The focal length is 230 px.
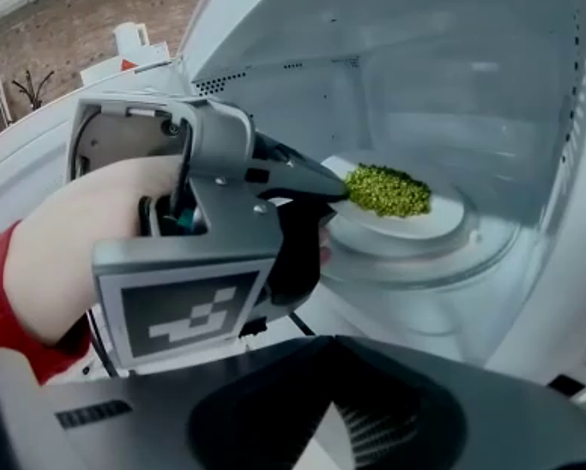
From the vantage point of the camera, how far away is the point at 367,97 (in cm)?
29.8

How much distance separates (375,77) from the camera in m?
0.270

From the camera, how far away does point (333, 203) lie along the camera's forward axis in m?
0.182

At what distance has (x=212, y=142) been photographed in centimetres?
11.4

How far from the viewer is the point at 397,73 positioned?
243 millimetres

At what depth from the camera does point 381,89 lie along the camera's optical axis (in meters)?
0.276

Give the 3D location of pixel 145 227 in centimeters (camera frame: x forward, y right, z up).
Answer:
(10.7, -7.3, 0.3)

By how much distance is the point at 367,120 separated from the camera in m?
0.317

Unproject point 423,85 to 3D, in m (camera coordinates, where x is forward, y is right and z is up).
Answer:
(0.228, 0.161, 0.193)

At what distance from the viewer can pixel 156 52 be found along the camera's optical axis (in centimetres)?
102.8

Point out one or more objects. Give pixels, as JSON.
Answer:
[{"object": "white plate", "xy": [437, 219]}]
